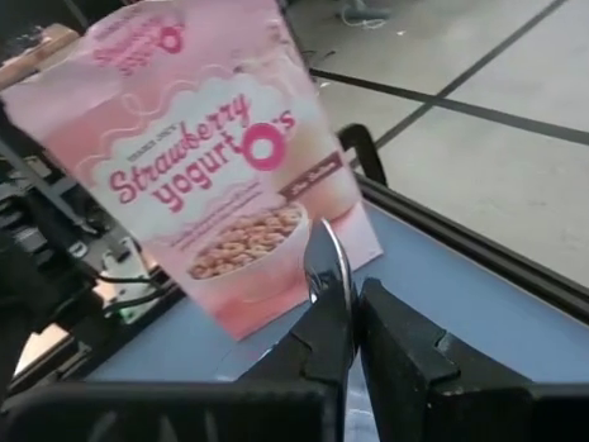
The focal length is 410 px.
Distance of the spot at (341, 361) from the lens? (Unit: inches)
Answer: Estimated at 2.5 inches.
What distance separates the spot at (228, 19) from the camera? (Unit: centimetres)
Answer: The depth is 28.7 centimetres.
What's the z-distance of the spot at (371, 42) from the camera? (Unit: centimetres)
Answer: Somewhere near 297.0 centimetres.
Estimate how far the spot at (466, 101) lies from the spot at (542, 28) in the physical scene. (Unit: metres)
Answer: roughly 0.687 metres
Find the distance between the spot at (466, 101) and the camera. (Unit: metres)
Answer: About 2.007 metres from the camera.
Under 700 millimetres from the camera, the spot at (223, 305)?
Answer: Yes
